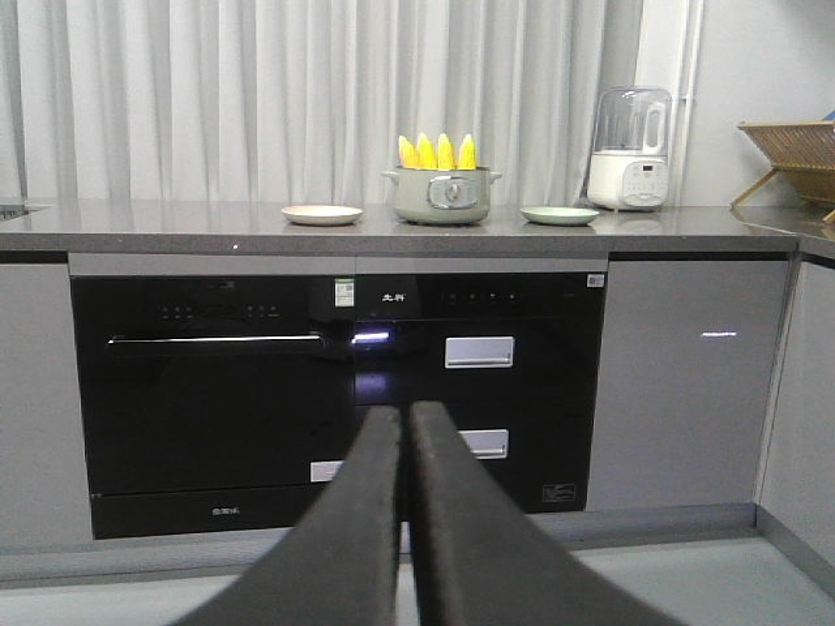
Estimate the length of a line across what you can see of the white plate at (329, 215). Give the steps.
Actual span ≈ 17.7 cm
Edge pixels: (285, 215), (360, 215)
Span in the image = 360 − 285 = 75 px
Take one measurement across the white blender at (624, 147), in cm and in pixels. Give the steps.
Actual span ≈ 21.2 cm
Edge pixels: (594, 146), (667, 149)
Span in the image = √((667 − 594)² + (149 − 146)²) = 73 px
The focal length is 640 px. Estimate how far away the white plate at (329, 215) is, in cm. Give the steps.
Depth = focal length × actual span ÷ span in the image = 640 × 17.7 ÷ 75 = 151.0 cm
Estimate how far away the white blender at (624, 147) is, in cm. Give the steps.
Depth = focal length × actual span ÷ span in the image = 640 × 21.2 ÷ 73 = 185.9 cm
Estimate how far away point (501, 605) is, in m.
0.061
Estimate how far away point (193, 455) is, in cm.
146.2
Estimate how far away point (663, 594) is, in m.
1.509
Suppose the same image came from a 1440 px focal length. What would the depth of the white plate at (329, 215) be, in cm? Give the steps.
Depth = focal length × actual span ÷ span in the image = 1440 × 17.7 ÷ 75 = 339.8 cm
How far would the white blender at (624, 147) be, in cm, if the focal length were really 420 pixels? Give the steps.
Depth = focal length × actual span ÷ span in the image = 420 × 21.2 ÷ 73 = 122.0 cm
